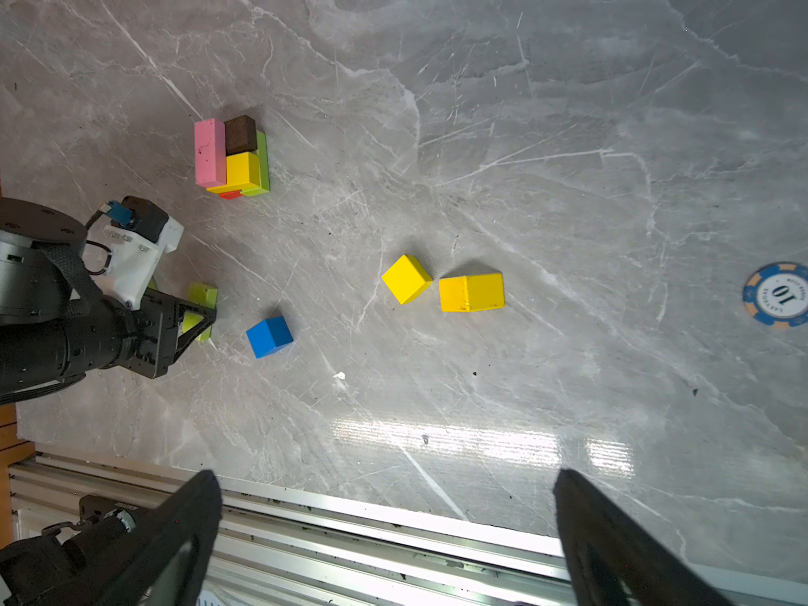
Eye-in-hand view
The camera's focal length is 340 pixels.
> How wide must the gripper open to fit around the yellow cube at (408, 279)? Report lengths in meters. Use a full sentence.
From the image, the width of the yellow cube at (408, 279) is estimated at 0.033 m.
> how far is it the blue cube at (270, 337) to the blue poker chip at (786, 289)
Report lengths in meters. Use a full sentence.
The blue poker chip at (786, 289) lies at a distance from the blue cube at (270, 337) of about 0.406 m.
